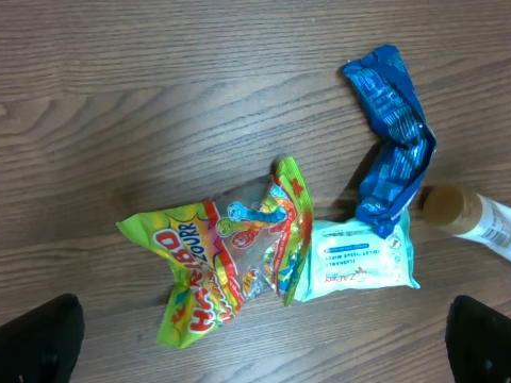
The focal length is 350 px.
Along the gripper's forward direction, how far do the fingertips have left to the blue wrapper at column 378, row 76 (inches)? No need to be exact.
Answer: around 10 inches
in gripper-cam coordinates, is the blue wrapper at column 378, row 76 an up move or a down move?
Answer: up
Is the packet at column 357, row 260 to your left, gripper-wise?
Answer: no
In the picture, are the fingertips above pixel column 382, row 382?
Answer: yes
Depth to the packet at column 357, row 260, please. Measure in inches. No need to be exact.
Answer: around 13 inches
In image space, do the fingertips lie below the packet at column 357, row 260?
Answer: yes
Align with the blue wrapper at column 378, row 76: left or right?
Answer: right
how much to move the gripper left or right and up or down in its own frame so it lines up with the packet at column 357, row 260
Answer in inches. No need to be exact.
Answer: right 4 inches, down 5 inches
